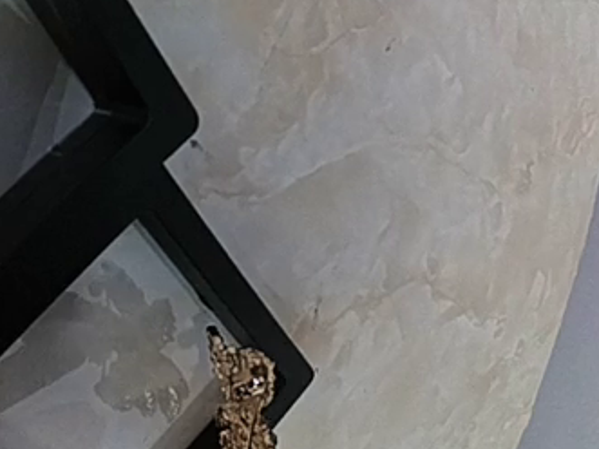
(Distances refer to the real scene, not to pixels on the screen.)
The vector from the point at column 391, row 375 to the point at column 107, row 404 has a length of 95 millimeters.
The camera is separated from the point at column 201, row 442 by 130 millimeters.
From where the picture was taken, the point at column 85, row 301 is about 106 millimeters away.
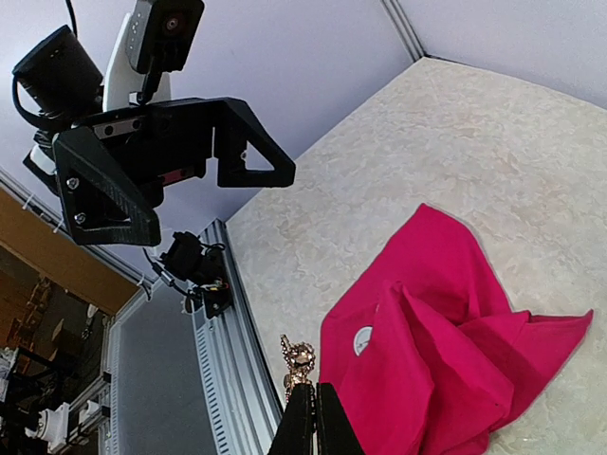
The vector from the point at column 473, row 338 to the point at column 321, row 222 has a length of 361 millimeters.
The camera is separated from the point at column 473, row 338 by 303 millimeters.
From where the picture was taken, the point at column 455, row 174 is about 480 millimeters away.
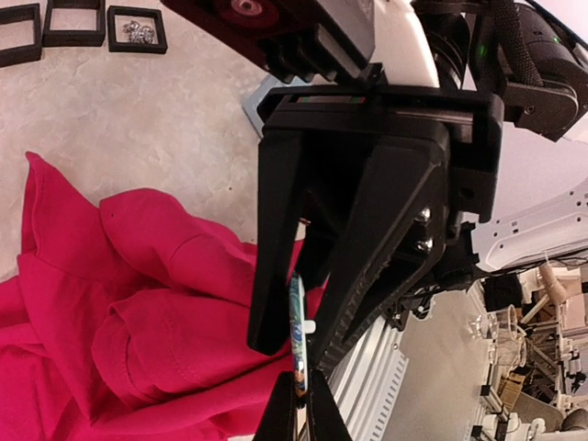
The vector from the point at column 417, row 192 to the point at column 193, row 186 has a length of 262 millimeters.
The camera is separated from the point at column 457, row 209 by 116 millimeters.
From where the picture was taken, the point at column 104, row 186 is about 249 millimeters away.
